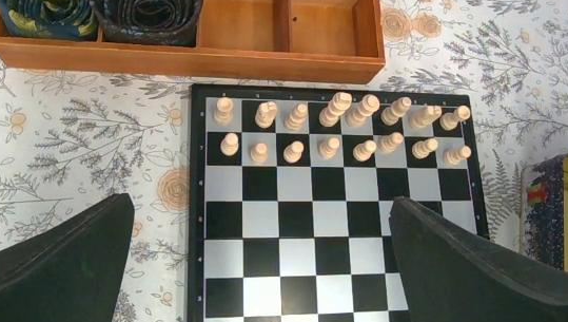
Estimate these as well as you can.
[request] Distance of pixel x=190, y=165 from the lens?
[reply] I'd say 16.2 inches.
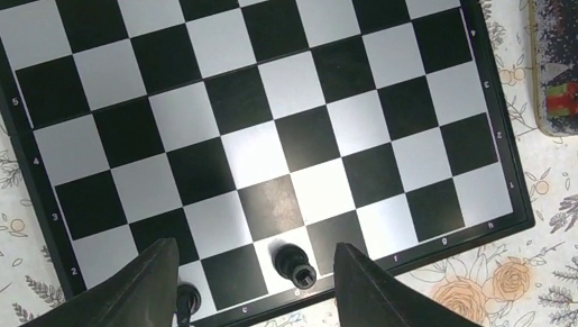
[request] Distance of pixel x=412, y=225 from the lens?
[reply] I'd say 11.5 inches.
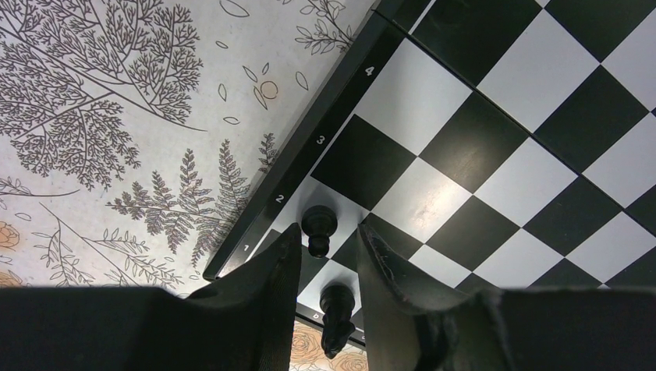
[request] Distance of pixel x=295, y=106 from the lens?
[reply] I'd say 5.6 inches.
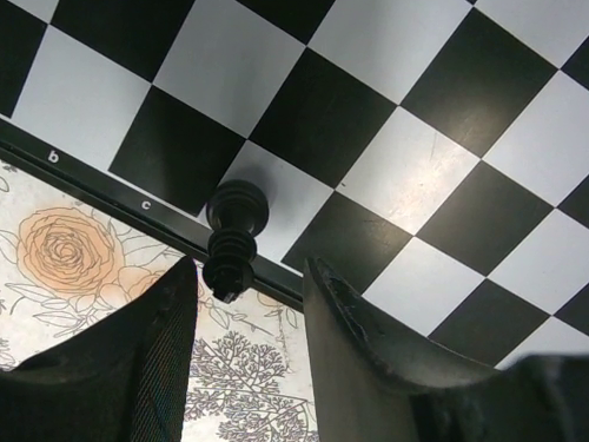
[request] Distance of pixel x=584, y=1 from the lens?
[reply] I'd say 5.4 inches.
